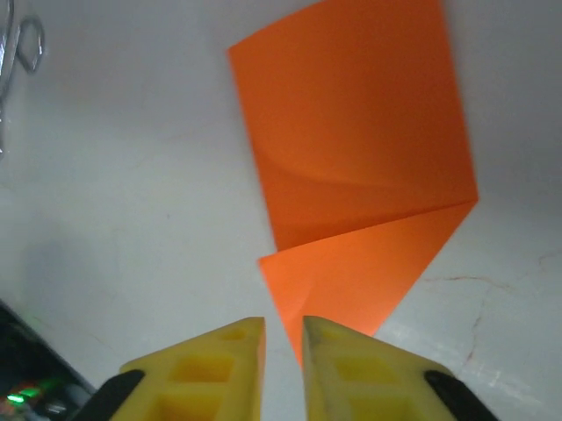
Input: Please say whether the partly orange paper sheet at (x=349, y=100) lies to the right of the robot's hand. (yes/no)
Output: yes
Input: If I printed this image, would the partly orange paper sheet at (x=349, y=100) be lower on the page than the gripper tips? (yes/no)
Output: no
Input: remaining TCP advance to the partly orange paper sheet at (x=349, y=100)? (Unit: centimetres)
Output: 10.0 centimetres
